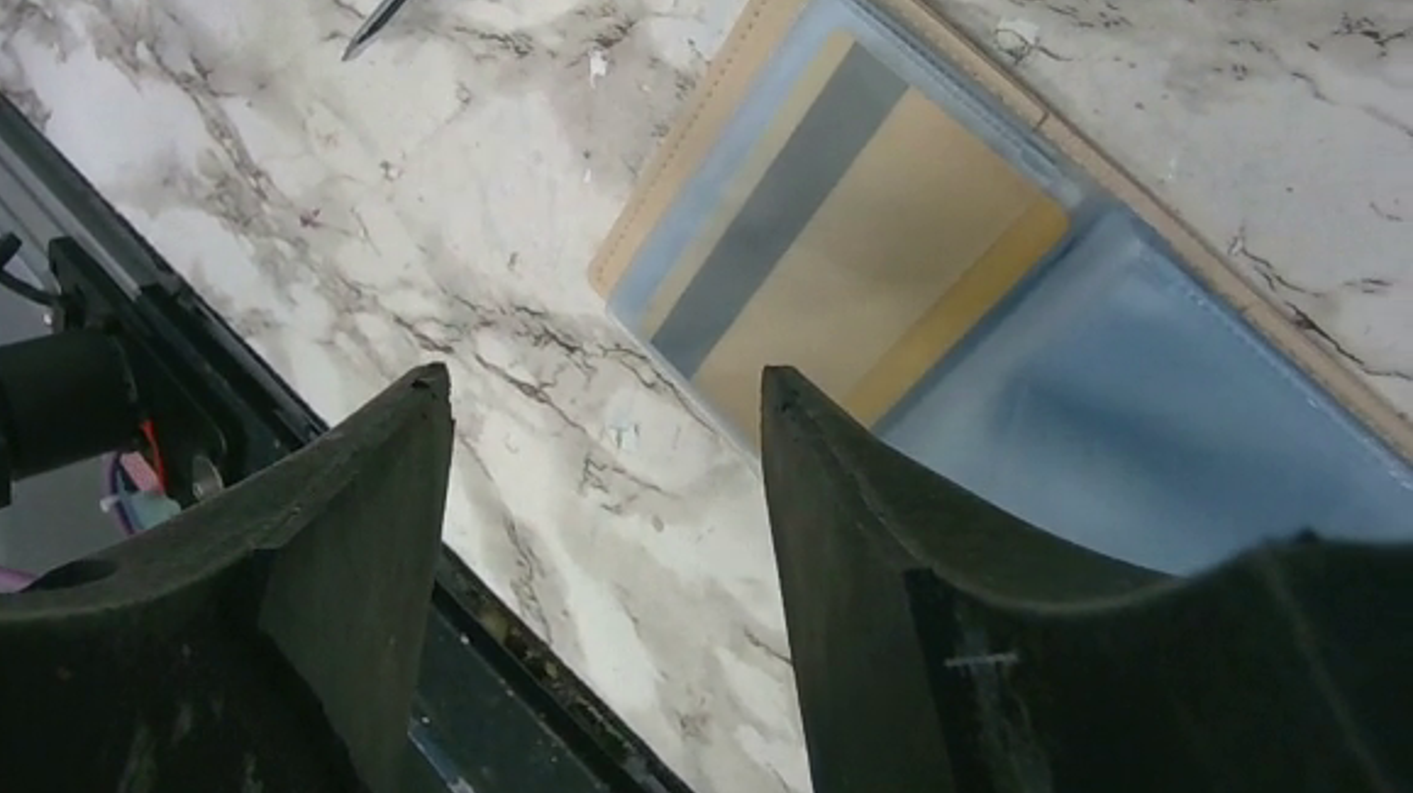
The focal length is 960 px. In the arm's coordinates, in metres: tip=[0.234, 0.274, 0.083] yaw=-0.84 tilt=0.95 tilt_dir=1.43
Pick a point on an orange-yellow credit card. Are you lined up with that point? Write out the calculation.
Orange-yellow credit card: pixel (887, 245)
Going straight down, the gripper lands at: (809, 314)
Offset right in the image ~ 0.017 m
Offset up in the image ~ 0.016 m
Image right, in the arm's axes = (cos(yaw), sin(yaw)) = (cos(-0.84), sin(-0.84)) = (0.667, -0.745)
Image up, in the arm's axes = (-sin(yaw), cos(yaw)) = (0.745, 0.667)
Move = offset right * image right + offset up * image up = 0.017 * (0.667, -0.745) + 0.016 * (0.745, 0.667) = (0.023, -0.002) m
Goal = tip + move = (0.234, 0.274) + (0.023, -0.002) = (0.257, 0.272) m
Length of the move = sqrt(0.023**2 + (-0.002)**2) = 0.023 m
Lined up (within 0.02 m)? 0.023 >= 0.02, so no
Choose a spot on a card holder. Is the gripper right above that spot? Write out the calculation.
Card holder: pixel (1170, 379)
Going straight down, the gripper lands at: (809, 314)
Offset right in the image ~ 0.065 m
Offset up in the image ~ -0.001 m
Image right, in the arm's axes = (cos(yaw), sin(yaw)) = (cos(-0.84), sin(-0.84)) = (0.667, -0.745)
Image up, in the arm's axes = (-sin(yaw), cos(yaw)) = (0.745, 0.667)
Move = offset right * image right + offset up * image up = 0.065 * (0.667, -0.745) + (-0.001) * (0.745, 0.667) = (0.043, -0.049) m
Goal = tip + move = (0.234, 0.274) + (0.043, -0.049) = (0.277, 0.225) m
Length of the move = sqrt(0.043**2 + (-0.049)**2) = 0.065 m
Lined up (within 0.02 m)? 0.065 >= 0.02, so no
